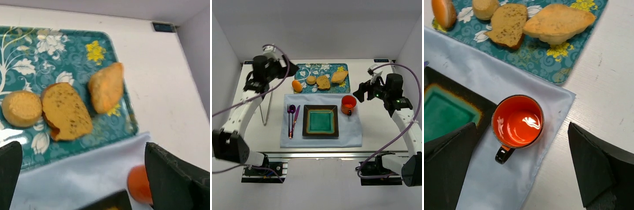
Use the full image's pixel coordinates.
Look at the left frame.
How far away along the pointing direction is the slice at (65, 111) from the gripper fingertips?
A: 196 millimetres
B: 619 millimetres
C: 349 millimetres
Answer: A: 196 millimetres
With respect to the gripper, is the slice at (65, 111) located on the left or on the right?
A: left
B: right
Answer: A: left
